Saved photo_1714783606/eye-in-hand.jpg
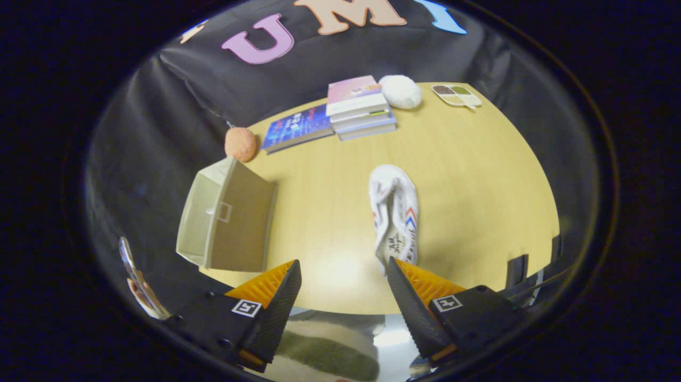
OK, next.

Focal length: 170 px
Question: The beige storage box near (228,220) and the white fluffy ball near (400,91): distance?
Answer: 564 millimeters.

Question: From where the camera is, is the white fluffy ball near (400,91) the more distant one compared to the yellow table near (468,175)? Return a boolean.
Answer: True

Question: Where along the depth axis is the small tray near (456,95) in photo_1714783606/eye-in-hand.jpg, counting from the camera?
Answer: 399 millimeters.

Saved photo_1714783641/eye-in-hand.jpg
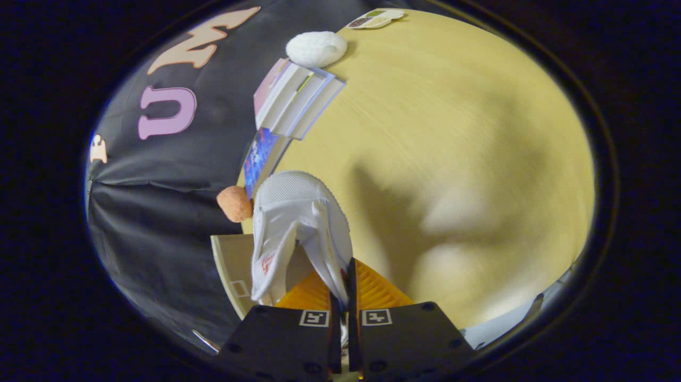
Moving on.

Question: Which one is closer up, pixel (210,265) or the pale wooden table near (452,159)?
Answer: The pale wooden table near (452,159).

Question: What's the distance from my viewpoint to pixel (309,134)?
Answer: 332 millimeters.

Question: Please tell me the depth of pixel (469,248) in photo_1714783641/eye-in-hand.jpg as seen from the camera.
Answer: 145 millimeters.

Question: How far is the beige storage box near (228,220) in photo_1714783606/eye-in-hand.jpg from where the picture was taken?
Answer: 303 millimeters.

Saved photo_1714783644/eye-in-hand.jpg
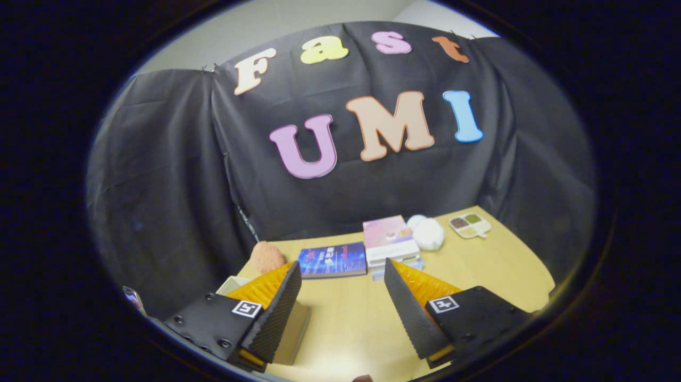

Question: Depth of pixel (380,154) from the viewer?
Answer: 736 millimeters.

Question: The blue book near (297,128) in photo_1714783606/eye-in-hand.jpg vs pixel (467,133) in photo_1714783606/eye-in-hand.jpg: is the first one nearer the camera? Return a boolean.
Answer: False

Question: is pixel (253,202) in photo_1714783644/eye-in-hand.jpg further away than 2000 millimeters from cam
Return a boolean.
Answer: False

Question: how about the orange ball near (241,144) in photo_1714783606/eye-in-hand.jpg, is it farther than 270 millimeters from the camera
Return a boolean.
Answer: True

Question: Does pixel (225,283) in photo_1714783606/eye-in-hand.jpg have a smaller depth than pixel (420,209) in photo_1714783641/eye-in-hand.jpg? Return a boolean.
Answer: False

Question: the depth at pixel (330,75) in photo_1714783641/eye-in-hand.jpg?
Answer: 243 millimeters.

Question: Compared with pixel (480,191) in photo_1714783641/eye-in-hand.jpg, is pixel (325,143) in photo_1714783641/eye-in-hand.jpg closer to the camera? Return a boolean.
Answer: False

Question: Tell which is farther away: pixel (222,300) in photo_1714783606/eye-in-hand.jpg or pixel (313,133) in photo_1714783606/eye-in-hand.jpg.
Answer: Pixel (313,133) in photo_1714783606/eye-in-hand.jpg.

